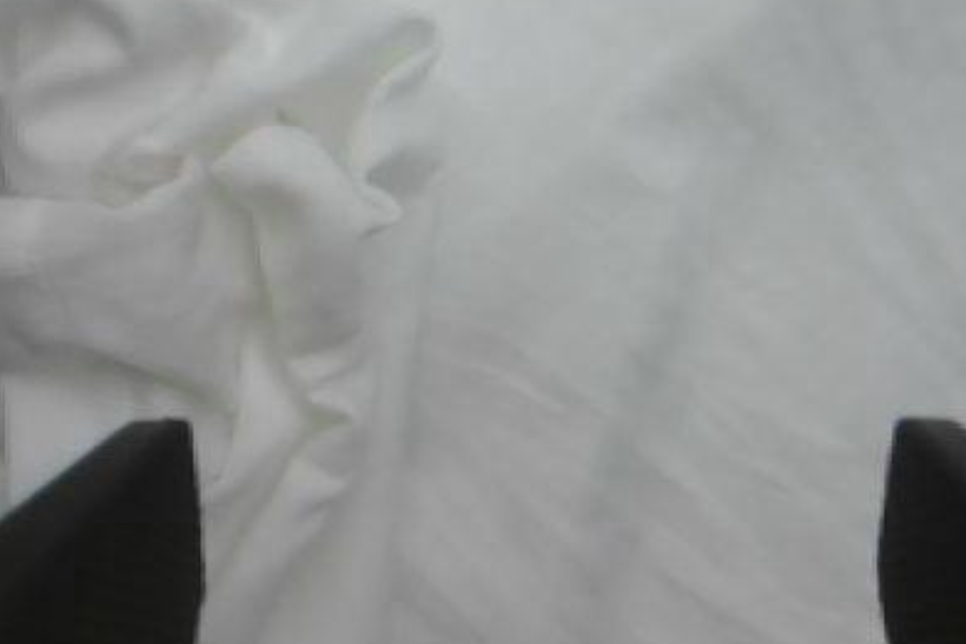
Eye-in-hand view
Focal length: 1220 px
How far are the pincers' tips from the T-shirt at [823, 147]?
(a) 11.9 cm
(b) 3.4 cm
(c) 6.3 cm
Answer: a
